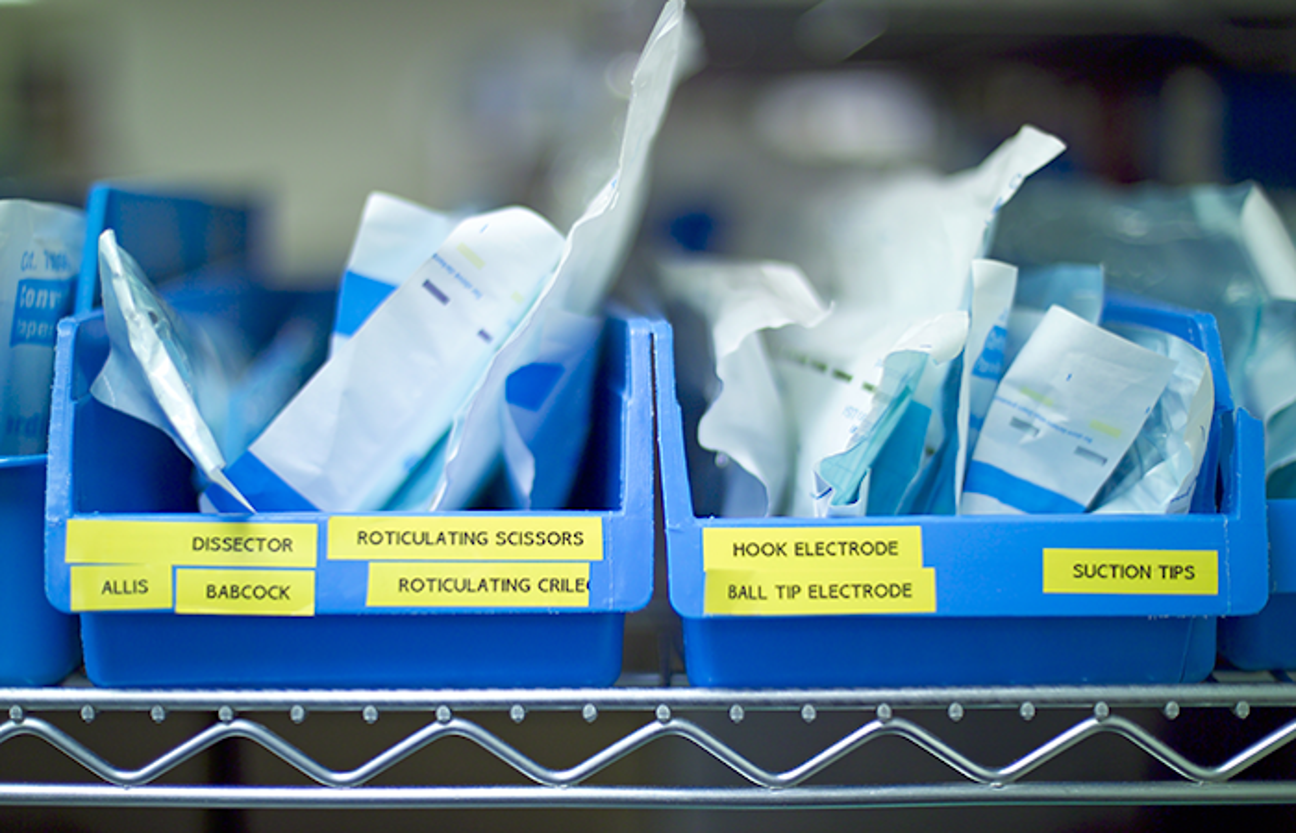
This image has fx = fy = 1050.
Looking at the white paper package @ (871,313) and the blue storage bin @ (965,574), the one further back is the white paper package.
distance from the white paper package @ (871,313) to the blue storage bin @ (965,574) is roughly 10.5 cm
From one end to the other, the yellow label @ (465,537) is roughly 7.3 cm.
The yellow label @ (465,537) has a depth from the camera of 28.2 cm.
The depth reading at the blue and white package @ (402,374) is 30.9 cm.
